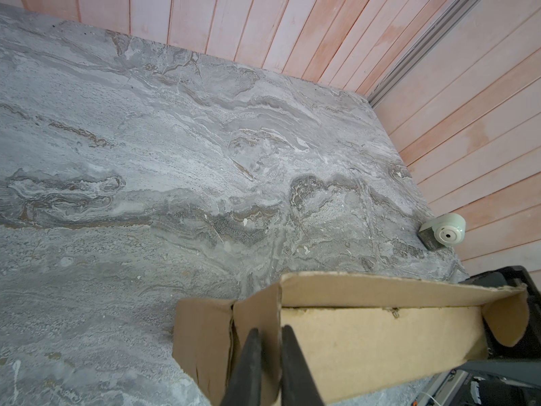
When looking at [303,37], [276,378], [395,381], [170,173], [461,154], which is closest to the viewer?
[276,378]

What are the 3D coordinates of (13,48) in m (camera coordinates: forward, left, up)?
(0.313, 0.347, 0.196)

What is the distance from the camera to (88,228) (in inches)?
10.26

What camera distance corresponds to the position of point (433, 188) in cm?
73.7

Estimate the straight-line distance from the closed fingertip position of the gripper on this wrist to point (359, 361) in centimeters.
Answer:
8.0

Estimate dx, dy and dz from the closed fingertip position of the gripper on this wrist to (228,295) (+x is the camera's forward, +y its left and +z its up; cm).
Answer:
(20.7, 5.5, -6.2)

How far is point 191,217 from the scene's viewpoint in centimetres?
32.4

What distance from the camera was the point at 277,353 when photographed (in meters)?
0.081

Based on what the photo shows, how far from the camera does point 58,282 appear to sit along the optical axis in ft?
0.749

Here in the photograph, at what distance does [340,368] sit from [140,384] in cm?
21.0

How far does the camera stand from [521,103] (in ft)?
1.882

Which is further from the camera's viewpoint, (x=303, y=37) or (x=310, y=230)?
(x=303, y=37)

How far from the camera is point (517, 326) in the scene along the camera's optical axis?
205 millimetres

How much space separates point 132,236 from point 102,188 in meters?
0.069

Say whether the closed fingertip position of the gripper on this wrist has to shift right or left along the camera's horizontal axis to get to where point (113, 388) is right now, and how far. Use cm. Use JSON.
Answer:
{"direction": "left", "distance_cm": 14.9}

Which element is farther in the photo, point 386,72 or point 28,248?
point 386,72

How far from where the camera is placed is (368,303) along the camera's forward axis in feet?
0.477

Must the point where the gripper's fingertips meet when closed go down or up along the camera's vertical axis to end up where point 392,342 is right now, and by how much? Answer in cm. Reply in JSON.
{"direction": "down", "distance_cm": 3.7}

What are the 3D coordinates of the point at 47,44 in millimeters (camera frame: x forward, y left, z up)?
(338, 325, 216)

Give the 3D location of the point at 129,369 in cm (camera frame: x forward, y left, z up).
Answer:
(22.3, 14.1, -15.6)

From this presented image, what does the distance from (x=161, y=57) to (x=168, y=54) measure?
20mm

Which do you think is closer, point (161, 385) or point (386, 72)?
point (161, 385)

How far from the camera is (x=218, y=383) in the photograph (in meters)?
0.116

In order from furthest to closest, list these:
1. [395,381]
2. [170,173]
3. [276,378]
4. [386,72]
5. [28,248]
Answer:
[386,72]
[170,173]
[28,248]
[395,381]
[276,378]

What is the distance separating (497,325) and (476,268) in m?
0.607

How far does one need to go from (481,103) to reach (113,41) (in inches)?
34.75

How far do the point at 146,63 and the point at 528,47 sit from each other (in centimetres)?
86.1
